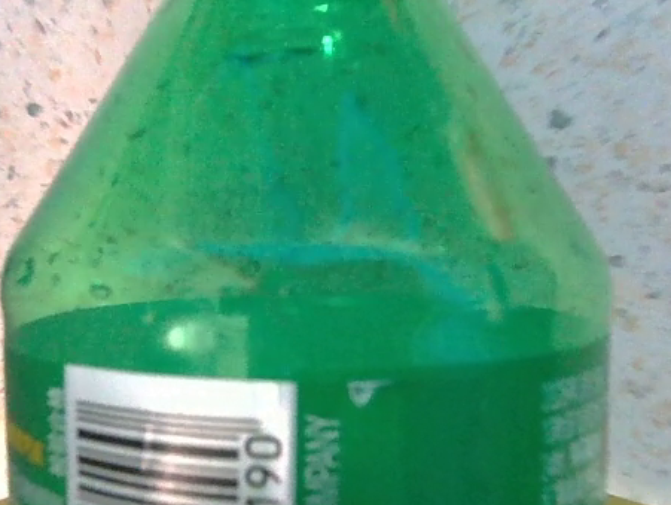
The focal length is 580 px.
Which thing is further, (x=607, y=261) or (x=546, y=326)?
(x=607, y=261)

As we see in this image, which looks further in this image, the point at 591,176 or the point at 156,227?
the point at 591,176

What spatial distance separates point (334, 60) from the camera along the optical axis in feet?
0.196

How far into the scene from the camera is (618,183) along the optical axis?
11.7cm

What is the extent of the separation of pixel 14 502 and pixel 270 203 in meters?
0.039

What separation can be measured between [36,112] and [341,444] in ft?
0.371

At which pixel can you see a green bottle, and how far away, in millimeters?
(320,297), 46 millimeters

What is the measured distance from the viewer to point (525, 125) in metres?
0.118

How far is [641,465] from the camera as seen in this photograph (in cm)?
11.5

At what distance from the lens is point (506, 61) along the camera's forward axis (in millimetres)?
119

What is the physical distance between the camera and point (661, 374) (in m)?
0.116

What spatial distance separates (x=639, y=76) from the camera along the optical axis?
0.118 meters

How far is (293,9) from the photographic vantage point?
0.063 metres

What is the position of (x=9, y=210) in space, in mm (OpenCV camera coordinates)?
(-72, -9, 124)

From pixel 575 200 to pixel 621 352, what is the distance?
31 millimetres

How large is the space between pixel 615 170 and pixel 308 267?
91 mm

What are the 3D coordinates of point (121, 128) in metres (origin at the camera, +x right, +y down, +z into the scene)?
(-0.022, -0.013, 0.060)

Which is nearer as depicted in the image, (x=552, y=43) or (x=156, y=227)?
(x=156, y=227)
